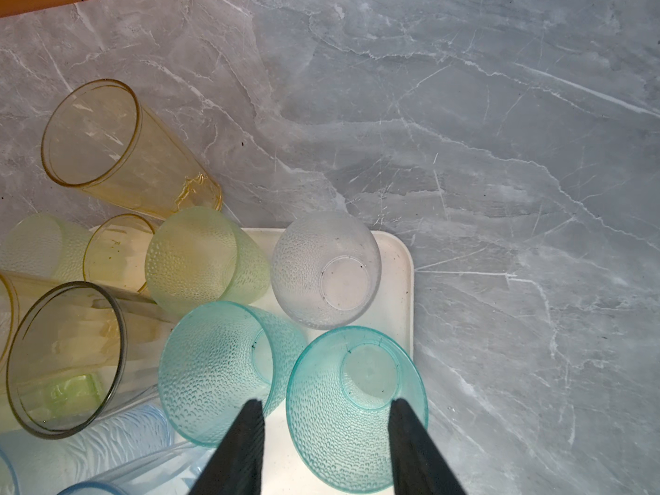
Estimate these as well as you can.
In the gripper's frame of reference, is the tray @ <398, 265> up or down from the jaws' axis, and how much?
7.1 cm down

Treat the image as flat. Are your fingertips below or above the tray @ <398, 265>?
below

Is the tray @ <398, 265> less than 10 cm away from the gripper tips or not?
no

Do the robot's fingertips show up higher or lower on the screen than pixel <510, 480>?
higher

